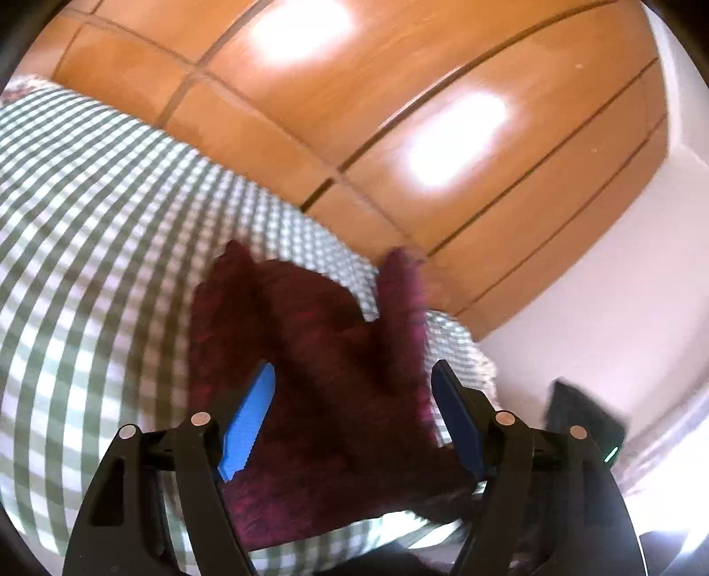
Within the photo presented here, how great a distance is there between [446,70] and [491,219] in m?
0.473

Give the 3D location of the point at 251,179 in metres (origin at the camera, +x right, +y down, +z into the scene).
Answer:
(-0.222, -0.248, 0.517)

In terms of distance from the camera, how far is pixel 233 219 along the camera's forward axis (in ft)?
1.271

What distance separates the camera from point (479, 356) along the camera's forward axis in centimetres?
106.0

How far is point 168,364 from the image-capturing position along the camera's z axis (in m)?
0.179

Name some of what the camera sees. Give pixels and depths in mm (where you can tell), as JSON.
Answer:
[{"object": "wooden panelled wardrobe", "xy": [399, 110], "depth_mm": 478}, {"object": "dark red floral cloth", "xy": [328, 372]}, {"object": "green-and-white checked bed", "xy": [89, 247]}, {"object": "white wall", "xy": [621, 288]}]

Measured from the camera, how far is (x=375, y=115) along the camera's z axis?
18.84 inches

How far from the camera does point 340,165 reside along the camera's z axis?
0.549m

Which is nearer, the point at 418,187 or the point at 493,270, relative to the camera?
the point at 418,187

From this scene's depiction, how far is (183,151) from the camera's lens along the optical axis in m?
0.360

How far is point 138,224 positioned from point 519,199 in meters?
0.926

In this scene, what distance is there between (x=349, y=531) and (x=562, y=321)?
1379 mm

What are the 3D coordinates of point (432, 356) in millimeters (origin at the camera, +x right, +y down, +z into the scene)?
(210, 164, 715)

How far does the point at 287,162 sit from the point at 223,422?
1.828ft

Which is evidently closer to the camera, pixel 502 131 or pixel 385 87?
pixel 385 87

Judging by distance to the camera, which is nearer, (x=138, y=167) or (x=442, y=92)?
(x=138, y=167)

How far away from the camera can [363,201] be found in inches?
24.62

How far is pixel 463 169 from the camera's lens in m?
0.608
